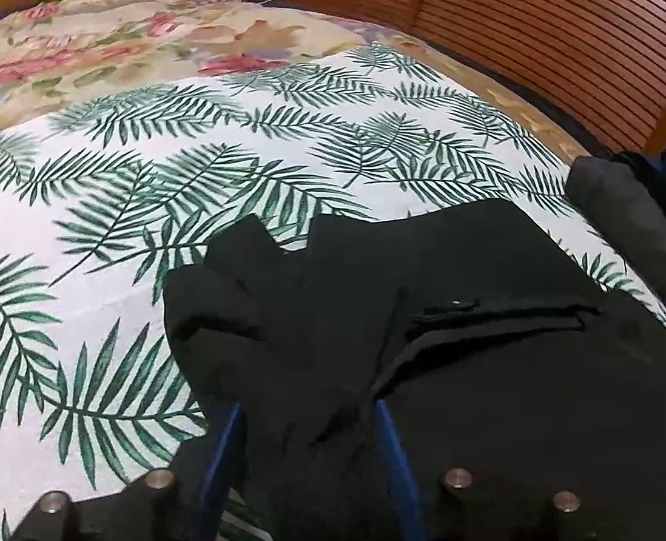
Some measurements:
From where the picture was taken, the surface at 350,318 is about 164 millimeters away.
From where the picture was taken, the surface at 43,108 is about 306 millimeters away.
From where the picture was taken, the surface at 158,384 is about 140 millimeters away.
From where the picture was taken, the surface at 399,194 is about 286 millimeters away.
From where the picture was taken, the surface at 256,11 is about 715 millimeters away.
